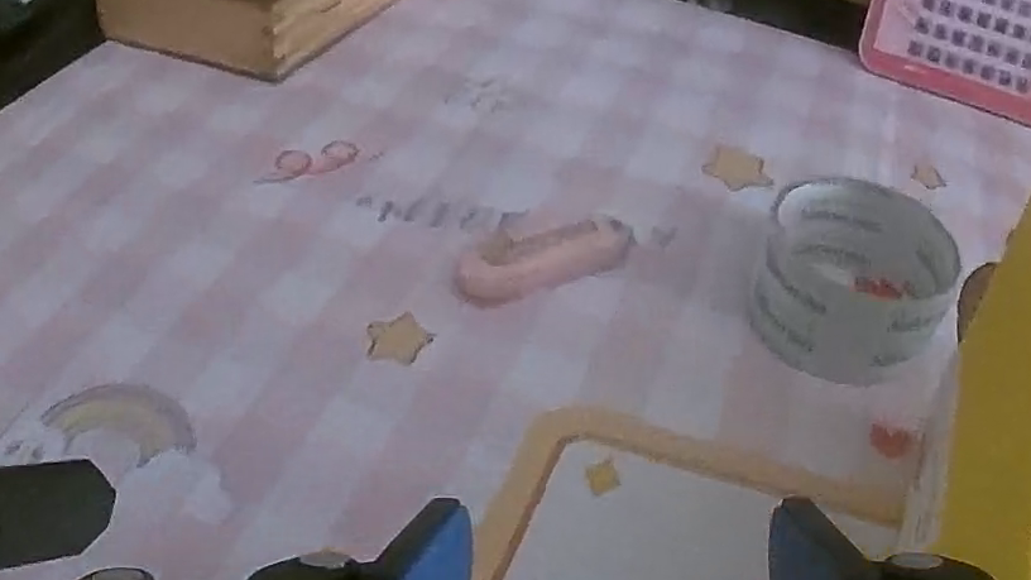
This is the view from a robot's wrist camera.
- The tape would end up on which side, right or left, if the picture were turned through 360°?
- right
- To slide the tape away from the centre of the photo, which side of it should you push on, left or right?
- left
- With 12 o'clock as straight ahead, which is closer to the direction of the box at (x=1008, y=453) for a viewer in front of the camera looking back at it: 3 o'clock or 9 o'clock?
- 9 o'clock
